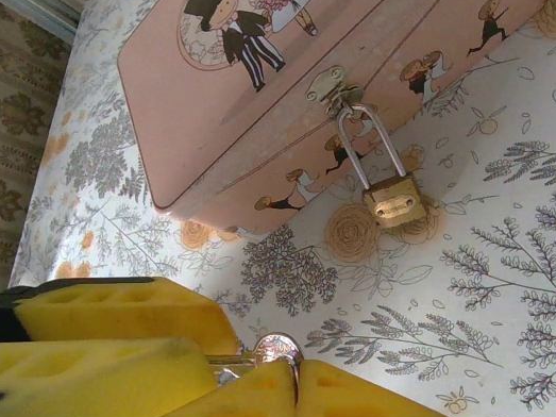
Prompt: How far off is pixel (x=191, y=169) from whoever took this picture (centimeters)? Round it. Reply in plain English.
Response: The range from the camera to pixel (x=191, y=169) is 24 cm.

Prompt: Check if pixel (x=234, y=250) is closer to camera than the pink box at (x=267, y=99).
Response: No.

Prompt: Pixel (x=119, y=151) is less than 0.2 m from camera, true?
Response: No.

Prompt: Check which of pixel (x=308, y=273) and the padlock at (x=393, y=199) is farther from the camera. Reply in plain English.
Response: Of pixel (x=308, y=273) and the padlock at (x=393, y=199), the camera is farther from pixel (x=308, y=273).

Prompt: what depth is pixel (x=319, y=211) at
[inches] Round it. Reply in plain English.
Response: The range from the camera to pixel (x=319, y=211) is 11 in.

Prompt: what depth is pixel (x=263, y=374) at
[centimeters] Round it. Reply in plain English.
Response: In camera coordinates, pixel (x=263, y=374) has a depth of 8 cm.

